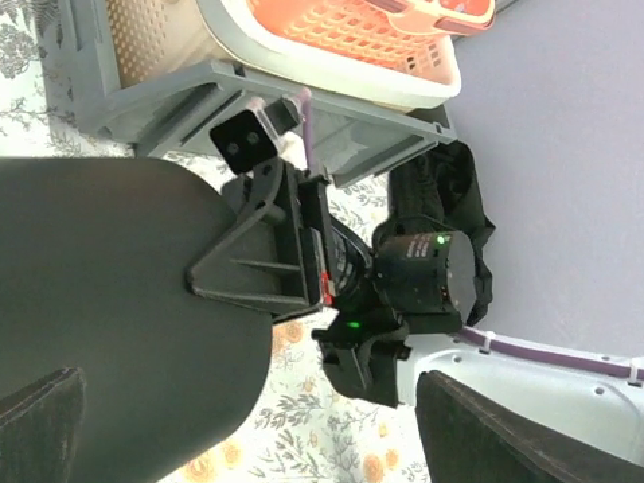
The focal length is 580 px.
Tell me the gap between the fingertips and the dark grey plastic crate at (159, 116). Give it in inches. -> 17.5 inches.
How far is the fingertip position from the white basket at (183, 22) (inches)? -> 16.8 inches.
